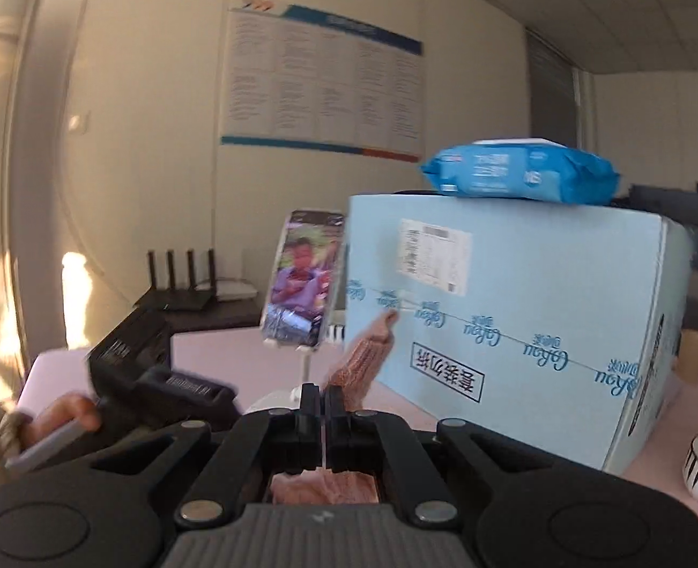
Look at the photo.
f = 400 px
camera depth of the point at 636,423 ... 0.31 meters
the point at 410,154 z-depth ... 2.15 meters
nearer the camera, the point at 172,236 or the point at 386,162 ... the point at 172,236
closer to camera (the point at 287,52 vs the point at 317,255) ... the point at 317,255
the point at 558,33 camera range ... 2.65 meters
